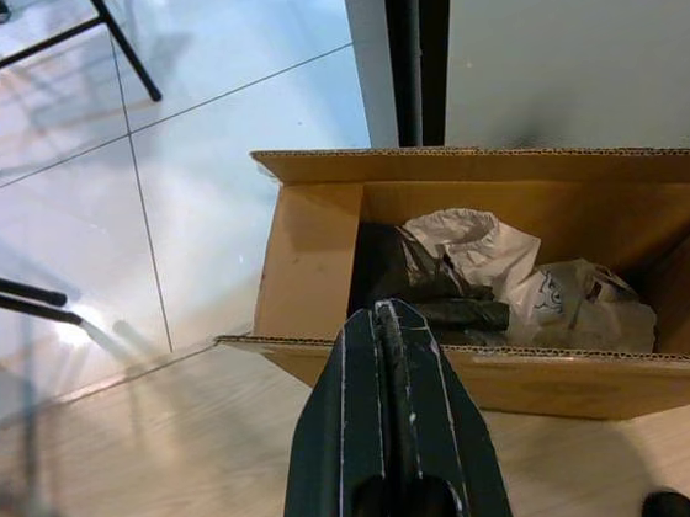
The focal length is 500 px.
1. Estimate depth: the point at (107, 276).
roughly 90.4 cm
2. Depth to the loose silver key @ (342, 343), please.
This image doesn't seem to have a loose silver key in it.
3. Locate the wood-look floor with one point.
(173, 472)
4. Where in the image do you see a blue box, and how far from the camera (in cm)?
I can't spot any blue box.
